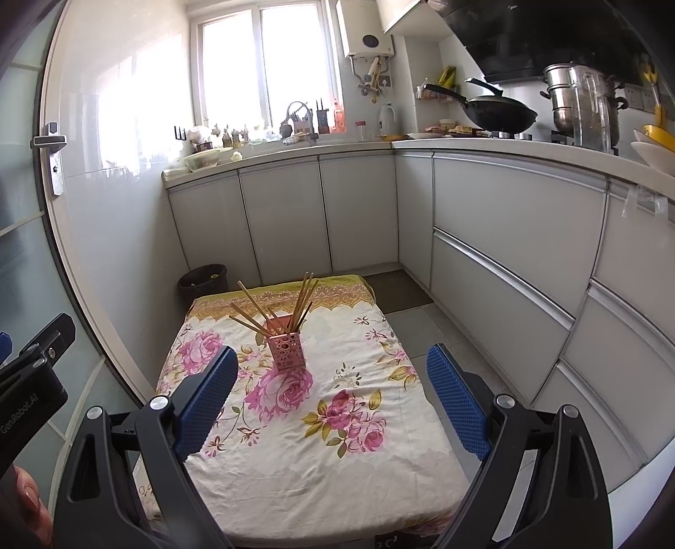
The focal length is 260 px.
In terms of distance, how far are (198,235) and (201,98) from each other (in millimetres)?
1170

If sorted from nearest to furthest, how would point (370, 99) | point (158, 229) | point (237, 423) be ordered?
point (237, 423) < point (158, 229) < point (370, 99)

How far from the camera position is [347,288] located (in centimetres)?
84.8

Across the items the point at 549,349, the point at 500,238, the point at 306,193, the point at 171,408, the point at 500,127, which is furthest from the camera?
the point at 306,193

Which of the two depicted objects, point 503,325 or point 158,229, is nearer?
point 503,325

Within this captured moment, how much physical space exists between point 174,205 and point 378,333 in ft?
3.905

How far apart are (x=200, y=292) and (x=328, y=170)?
847 mm

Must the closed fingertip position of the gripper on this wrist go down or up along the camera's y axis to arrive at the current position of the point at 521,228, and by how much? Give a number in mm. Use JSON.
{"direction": "up", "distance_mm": 173}

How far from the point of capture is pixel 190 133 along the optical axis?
1.379 m

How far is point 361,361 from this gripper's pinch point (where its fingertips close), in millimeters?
467

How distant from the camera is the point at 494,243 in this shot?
0.684 metres

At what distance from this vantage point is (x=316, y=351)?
612 mm

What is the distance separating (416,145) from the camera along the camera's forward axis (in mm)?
962

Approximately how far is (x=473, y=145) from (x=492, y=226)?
0.252m

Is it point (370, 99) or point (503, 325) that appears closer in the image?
point (503, 325)

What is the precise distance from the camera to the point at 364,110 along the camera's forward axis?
1.570 metres

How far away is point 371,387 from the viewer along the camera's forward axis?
1.613ft

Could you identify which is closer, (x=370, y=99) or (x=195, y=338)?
(x=195, y=338)

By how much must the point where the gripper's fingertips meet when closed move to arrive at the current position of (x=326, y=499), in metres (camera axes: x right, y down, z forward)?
(-0.011, 0.299, 0.162)

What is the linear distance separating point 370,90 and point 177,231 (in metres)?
1.575

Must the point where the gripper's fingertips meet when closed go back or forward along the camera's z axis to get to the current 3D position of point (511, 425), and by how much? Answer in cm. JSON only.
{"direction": "back", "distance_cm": 7.0}

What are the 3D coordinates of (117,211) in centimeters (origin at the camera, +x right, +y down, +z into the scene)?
(-78.5, -24.7, 68.1)

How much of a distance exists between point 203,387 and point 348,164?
1.314 m

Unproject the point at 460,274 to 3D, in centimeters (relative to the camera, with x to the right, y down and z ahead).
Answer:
(48.6, -2.0, 91.4)

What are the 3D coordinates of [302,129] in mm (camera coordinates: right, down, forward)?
(-209, -1024, 1557)

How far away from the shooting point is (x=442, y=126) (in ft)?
4.435

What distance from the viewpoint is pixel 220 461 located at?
351mm
